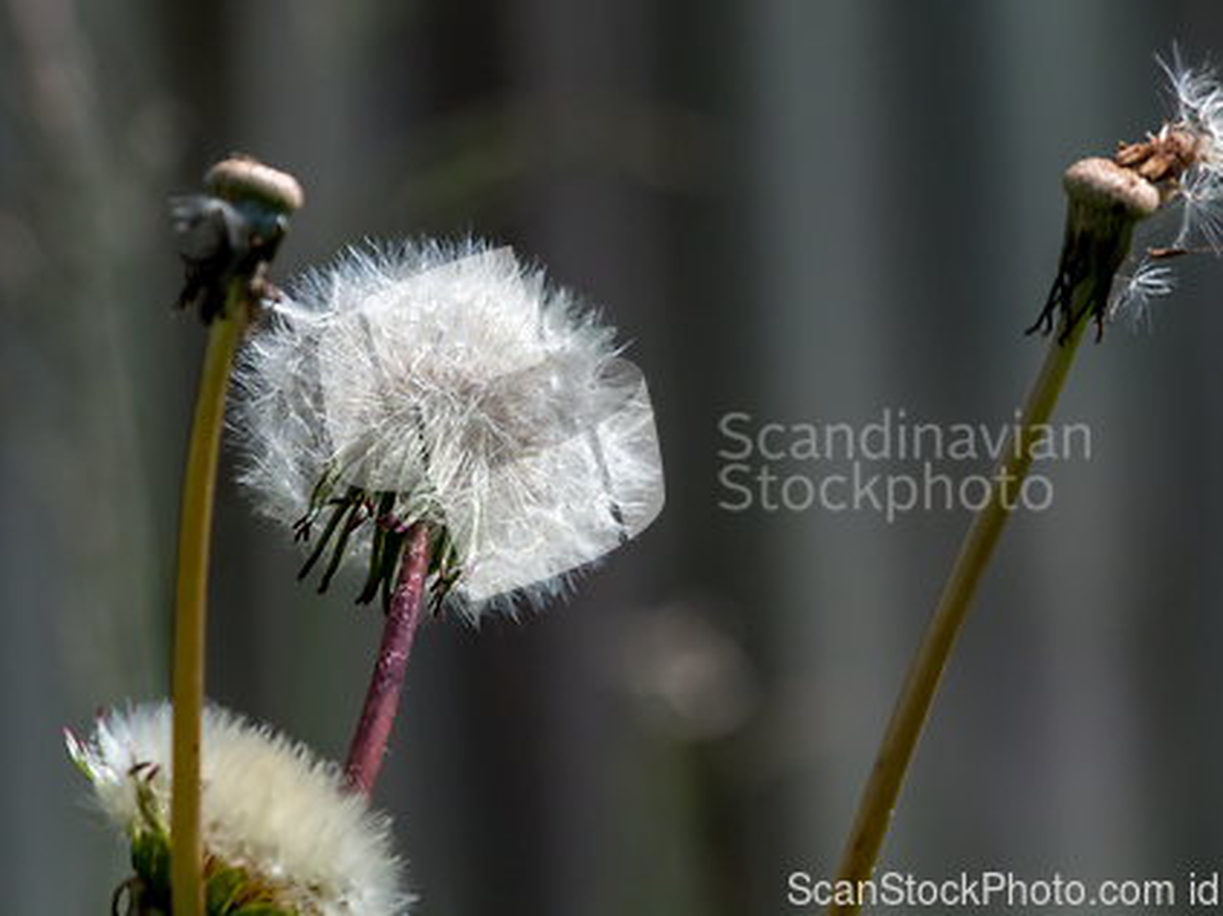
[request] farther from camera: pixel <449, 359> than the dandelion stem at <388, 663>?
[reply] yes
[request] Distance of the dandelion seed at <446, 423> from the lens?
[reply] 19.8 cm
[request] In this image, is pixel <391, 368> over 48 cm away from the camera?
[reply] no
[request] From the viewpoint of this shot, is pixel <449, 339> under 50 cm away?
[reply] yes
